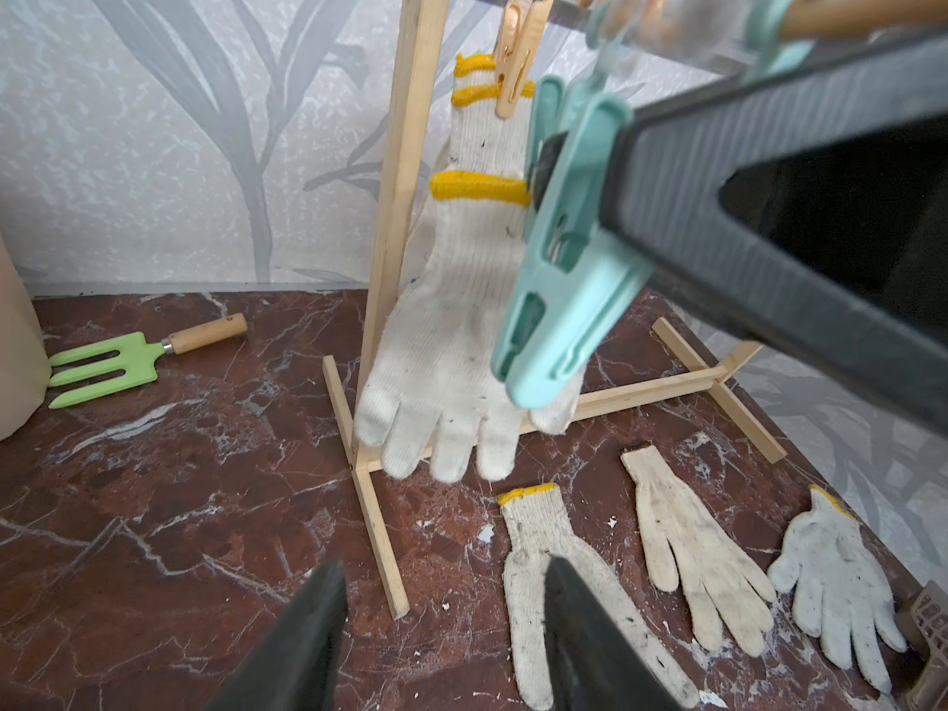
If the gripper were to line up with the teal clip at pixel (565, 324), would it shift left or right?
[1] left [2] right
2
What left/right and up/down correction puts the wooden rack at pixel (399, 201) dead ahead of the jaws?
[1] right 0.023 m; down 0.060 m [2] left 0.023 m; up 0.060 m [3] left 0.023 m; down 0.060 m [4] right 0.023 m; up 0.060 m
2
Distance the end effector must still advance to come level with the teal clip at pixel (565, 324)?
0.009 m
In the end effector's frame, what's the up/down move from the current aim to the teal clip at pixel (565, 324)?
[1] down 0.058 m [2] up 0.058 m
2
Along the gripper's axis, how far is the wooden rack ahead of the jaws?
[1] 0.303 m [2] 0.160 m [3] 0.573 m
2
